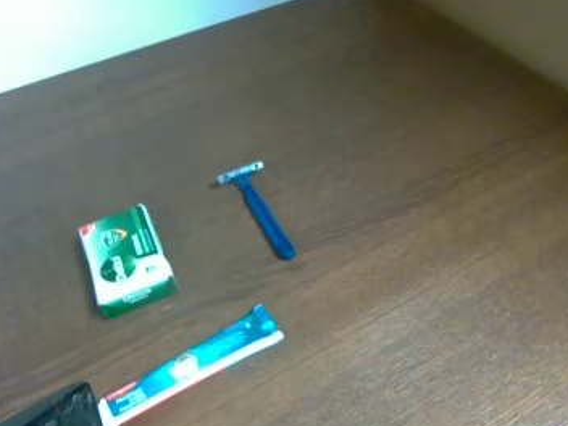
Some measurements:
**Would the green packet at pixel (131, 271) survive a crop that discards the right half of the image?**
yes

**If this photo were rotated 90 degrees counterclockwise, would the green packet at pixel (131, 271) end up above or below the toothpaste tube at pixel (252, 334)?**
below

